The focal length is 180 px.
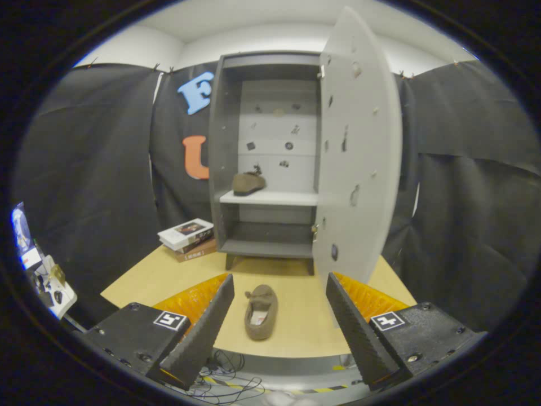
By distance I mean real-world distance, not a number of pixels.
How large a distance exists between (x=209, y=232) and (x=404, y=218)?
4.151 ft

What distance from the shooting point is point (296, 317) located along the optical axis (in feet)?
1.392

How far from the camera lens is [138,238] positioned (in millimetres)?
983

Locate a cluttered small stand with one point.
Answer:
[48, 285]

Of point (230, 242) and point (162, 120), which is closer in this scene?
point (230, 242)

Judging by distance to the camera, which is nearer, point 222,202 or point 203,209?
point 222,202

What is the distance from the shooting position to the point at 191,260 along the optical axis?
753 millimetres

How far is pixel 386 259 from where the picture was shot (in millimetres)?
1168

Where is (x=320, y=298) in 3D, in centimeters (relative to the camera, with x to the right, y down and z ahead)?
(16.0, 35.3, 50.5)

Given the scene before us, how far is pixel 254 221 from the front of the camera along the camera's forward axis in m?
0.919

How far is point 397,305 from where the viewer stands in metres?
0.074

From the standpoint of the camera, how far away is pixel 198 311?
0.285 feet

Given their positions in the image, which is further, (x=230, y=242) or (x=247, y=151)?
(x=247, y=151)

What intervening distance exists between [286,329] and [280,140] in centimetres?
82.9

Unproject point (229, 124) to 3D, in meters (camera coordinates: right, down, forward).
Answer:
(-0.165, -0.360, 0.663)

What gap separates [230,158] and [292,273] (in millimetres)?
584

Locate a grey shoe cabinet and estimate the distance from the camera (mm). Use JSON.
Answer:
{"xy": [228, 169], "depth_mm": 709}

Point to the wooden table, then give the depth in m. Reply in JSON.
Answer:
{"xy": [301, 332], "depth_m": 0.357}

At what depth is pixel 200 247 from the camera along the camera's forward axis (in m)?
0.795

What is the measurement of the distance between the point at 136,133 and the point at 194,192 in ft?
2.068
